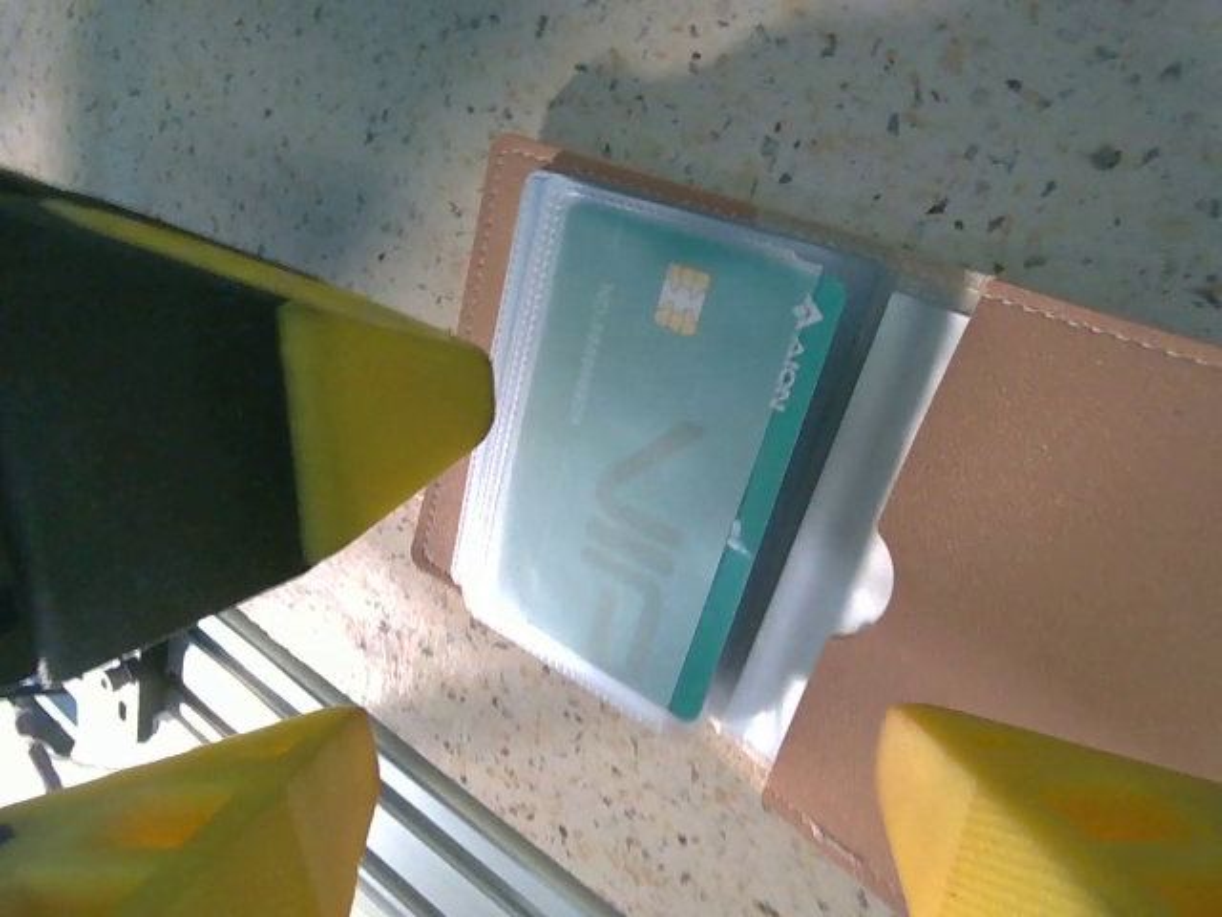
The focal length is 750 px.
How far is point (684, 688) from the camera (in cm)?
14.6
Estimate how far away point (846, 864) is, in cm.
15.1
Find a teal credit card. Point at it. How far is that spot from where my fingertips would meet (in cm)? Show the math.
Where the fingertips would meet: at (624, 744), depth ≈ 9.3 cm
Teal credit card: at (684, 342), depth ≈ 13.1 cm
Forward = object depth - fingertip depth = 13.1 - 9.3 = 3.8 cm
Right of the fingertips ≈ 1.1 cm
Down from the fingertips ≈ -5.6 cm
Straight-line distance = sqrt(forward^2 + right^2 + down^2) = sqrt(3.8^2 + 1.1^2 + (-5.6)^2) = 6.9 cm
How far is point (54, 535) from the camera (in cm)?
8.7
